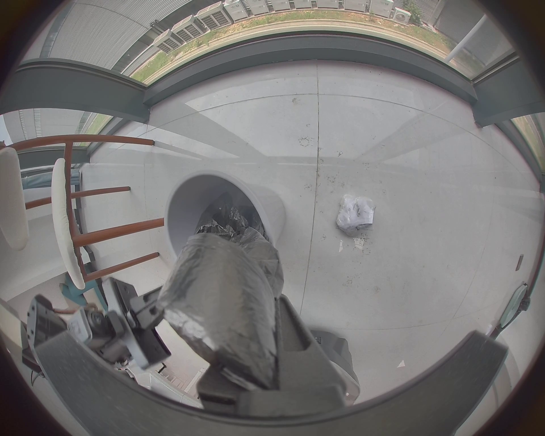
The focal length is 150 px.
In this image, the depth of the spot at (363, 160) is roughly 35 centimetres.
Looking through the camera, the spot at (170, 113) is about 48 centimetres away.
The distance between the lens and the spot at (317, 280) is 45 centimetres.
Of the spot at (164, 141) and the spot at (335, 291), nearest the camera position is the spot at (335, 291).
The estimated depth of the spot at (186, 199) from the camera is 25 centimetres.
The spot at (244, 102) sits 40 centimetres from the camera.
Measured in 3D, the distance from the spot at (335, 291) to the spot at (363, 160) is 42 centimetres.
